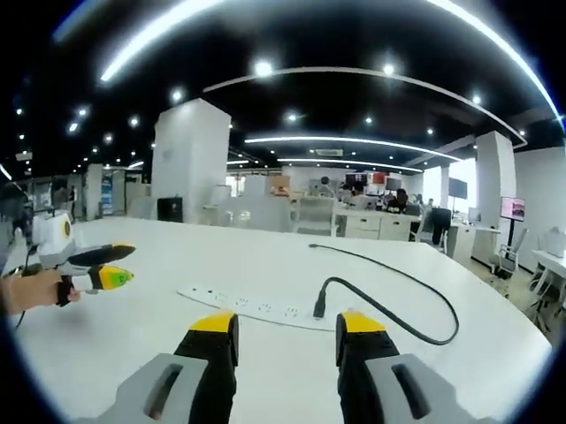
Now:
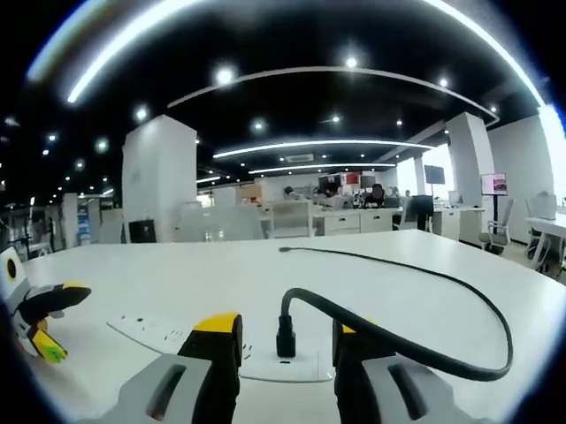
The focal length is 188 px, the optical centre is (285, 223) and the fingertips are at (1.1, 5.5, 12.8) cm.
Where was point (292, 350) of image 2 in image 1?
[322, 313]
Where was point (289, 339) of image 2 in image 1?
[323, 305]
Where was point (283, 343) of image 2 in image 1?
[318, 307]
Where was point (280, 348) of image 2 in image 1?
[316, 309]
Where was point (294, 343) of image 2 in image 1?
[323, 310]
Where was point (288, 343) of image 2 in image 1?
[322, 308]
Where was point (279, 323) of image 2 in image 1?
[319, 295]
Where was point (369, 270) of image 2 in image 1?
[379, 274]
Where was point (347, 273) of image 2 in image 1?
[361, 273]
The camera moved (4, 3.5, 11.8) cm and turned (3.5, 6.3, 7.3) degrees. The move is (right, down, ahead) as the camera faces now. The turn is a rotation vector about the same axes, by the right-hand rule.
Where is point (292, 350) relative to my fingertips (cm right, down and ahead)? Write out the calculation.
Match in image 1: (322, 313)
Lens distortion: too large to triangulate
Depth ≈ 13.5 cm
Right of the camera ≈ 0.6 cm
Down from the camera ≈ 10.9 cm
Offset = (right, down, depth) − fingertips = (0.6, 10.9, 13.5) − (1.1, 5.5, 12.8) = (-0.5, 5.4, 0.7) cm
If I closed now, would that point be between the fingertips? no
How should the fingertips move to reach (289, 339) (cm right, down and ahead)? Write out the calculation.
Match in image 1: (323, 305)
Lens distortion: too large to triangulate
Depth ≈ 13.4 cm
Right of the camera ≈ 0.3 cm
Down from the camera ≈ 9.6 cm
Offset = (right, down, depth) − fingertips = (0.3, 9.6, 13.4) − (1.1, 5.5, 12.8) = (-0.8, 4.1, 0.6) cm
If I closed now, would that point be between the fingertips? no
